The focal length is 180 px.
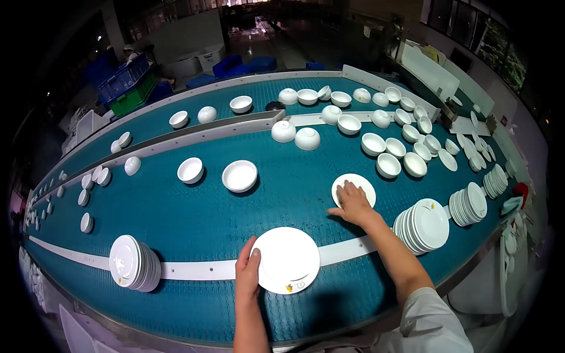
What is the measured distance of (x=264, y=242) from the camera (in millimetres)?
390

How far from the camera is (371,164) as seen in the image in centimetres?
64.3

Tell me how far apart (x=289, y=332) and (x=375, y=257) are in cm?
32.3

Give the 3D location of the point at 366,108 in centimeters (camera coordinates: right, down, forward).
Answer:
(42.9, -39.0, 81.4)

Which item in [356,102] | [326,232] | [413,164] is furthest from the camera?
[356,102]

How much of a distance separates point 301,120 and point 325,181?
31.3 centimetres

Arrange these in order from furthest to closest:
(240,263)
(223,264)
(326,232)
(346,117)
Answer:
(346,117)
(326,232)
(223,264)
(240,263)

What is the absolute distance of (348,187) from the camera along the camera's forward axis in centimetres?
51.6

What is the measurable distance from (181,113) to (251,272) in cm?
78.3

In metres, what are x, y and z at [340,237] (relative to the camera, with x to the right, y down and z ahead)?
(0.168, 0.157, 0.501)

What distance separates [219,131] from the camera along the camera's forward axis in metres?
0.708

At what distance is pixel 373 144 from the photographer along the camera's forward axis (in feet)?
2.069

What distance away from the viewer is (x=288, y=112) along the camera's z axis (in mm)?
789

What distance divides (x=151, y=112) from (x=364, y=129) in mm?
1243

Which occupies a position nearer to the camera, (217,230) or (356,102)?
(217,230)

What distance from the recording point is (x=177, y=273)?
433 millimetres

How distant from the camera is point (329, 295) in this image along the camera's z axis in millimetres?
409

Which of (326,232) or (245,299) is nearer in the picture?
(245,299)

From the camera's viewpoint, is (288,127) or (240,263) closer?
(240,263)

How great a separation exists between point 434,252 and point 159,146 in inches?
47.00

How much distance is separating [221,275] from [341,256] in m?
0.338

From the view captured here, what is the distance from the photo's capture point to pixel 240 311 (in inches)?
11.81

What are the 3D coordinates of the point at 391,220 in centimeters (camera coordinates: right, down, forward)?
(35.7, 11.9, 51.6)
